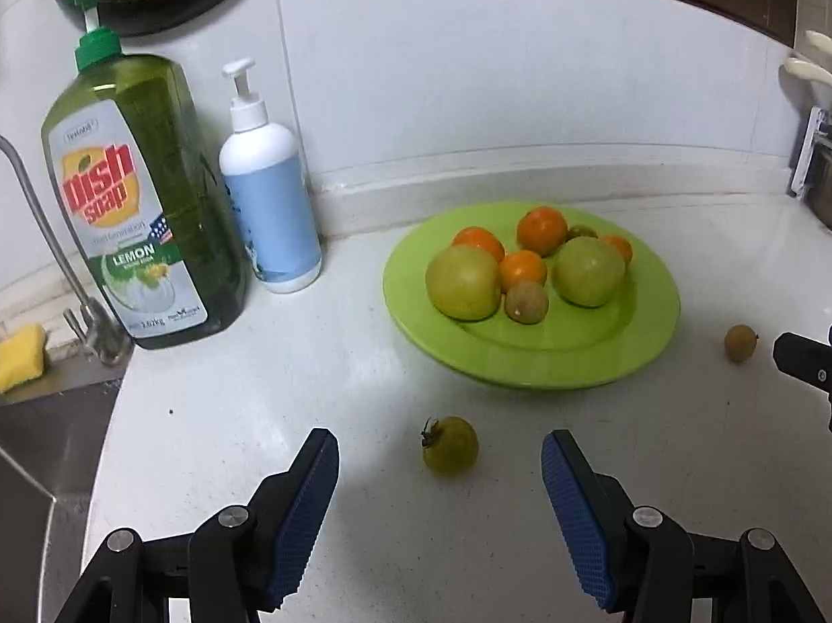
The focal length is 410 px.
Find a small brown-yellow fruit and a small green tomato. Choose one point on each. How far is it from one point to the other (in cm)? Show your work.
Small brown-yellow fruit: at (741, 341), depth ≈ 23.3 cm
Small green tomato: at (450, 445), depth ≈ 19.2 cm
Difference in the image plane ≈ 21.1 cm
Depth difference = 23.3 - 19.2 = 4.1 cm
Total distance = √(difference in the image plane² + depth difference²) = √(21.1² + 4.1²) = 21.5 cm
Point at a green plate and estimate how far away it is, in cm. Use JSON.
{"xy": [646, 338], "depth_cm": 24.5}
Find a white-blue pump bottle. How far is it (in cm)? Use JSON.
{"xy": [270, 197], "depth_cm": 26.4}
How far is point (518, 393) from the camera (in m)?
0.24
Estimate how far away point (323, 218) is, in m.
0.37
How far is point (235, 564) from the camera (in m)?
0.06
